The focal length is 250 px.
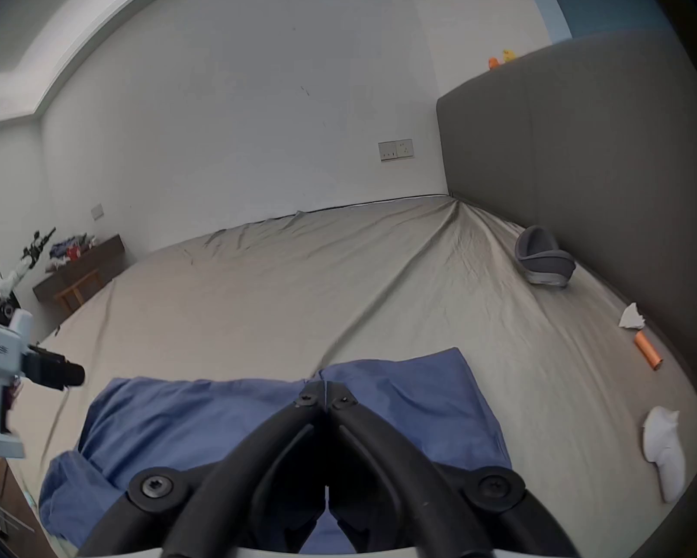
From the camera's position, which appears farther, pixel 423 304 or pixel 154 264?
pixel 154 264

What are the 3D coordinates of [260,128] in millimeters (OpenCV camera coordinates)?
(-442, -789, 1073)

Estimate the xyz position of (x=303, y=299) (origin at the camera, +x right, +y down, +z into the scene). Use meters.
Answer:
(-0.091, 0.043, 0.499)

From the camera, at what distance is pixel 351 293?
1.603 feet

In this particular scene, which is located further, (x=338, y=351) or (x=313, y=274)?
(x=313, y=274)

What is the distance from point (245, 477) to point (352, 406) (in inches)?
1.90

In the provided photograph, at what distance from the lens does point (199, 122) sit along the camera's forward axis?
1022 millimetres

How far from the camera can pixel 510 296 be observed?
1.252 feet

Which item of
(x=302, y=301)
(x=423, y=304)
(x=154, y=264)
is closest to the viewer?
(x=423, y=304)

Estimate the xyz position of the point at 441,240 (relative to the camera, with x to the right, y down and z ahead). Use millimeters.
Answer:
(256, -105, 641)

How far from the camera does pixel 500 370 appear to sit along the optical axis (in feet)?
0.862

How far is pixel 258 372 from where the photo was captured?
1.093ft

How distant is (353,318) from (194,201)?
1.353 meters

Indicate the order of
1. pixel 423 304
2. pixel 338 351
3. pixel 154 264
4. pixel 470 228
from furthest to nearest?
pixel 154 264
pixel 470 228
pixel 423 304
pixel 338 351

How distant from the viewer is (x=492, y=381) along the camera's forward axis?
0.829 ft

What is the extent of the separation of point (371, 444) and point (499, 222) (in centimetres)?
83.0

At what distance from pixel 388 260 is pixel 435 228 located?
0.808 ft

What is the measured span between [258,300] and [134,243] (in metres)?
1.634

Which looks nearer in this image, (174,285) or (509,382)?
(509,382)

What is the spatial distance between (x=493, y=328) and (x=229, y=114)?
1.451 metres

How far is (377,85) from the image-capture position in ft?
3.203

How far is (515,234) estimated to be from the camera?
59.5 centimetres

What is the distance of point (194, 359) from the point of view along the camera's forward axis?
37.1 centimetres
